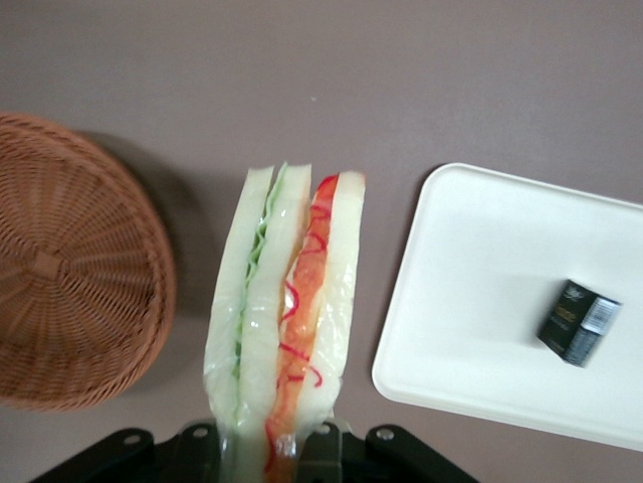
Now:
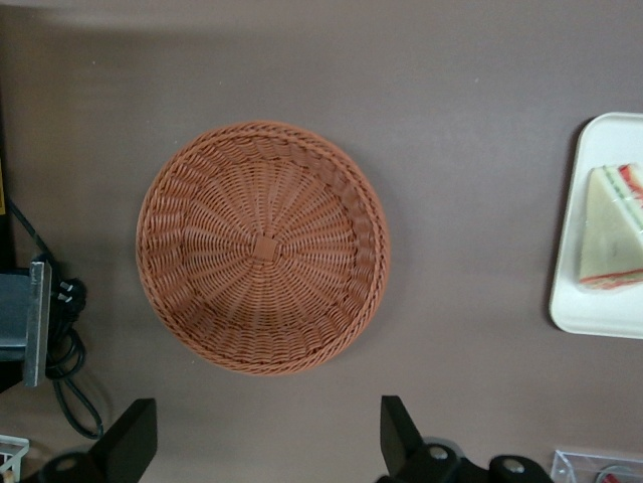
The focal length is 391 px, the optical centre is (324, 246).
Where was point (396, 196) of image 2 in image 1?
[209, 223]
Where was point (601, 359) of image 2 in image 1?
[423, 427]
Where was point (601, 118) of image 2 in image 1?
[449, 167]
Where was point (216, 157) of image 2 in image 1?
out of view
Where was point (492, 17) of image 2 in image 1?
[339, 24]
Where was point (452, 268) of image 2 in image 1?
hidden
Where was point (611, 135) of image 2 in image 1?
[460, 187]
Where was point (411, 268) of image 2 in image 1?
hidden
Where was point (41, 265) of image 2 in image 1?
out of view
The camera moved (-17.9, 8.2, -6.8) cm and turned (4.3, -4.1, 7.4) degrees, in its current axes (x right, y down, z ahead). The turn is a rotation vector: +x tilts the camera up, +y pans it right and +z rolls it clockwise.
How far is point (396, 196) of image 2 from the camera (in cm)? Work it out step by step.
In image 1: (209, 223)
Lens distortion: small
Corrected for the turn = (209, 223) rotated by (-4.3, 4.1, -7.4) degrees = (239, 265)
Shift in x = 239 - 396 = -157 px
Pixels from centre = 239 - 324 = -85 px
Depth = (focal length * move right - pixels from centre * move ahead) / shift = (391 * (-17.9) - (-85) * (-6.8)) / (-157) = (-6998.9 - 578) / (-157) = -7576.9 / (-157) = 48.3 cm
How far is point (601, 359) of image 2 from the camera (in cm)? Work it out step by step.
In image 1: (423, 427)
Lens distortion: small
Corrected for the turn = (423, 427) rotated by (-4.3, 4.1, -7.4) degrees = (484, 452)
Shift in x = 484 - 601 = -117 px
Pixels from centre = 484 - 324 = 160 px
Depth = (focal length * move right - pixels from centre * move ahead) / shift = (391 * (-17.9) - 160 * (-6.8)) / (-117) = (-6998.9 - (-1088)) / (-117) = -5910.9 / (-117) = 50.5 cm
